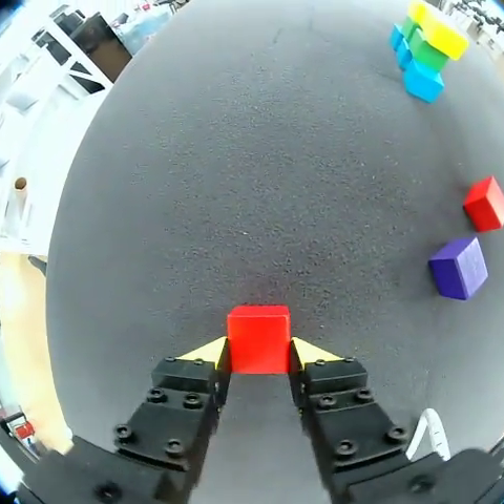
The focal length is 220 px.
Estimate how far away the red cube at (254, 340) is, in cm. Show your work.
Real size ≈ 2.8 cm
Edges: (229, 340), (290, 340)
Size in pixels = 290 - 229 = 61 px
Distance = focal length × real size / size in pixels = 220 × 2.8 / 61 = 10.1 cm
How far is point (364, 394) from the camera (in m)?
0.06
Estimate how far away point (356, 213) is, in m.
0.13
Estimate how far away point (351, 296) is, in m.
0.12
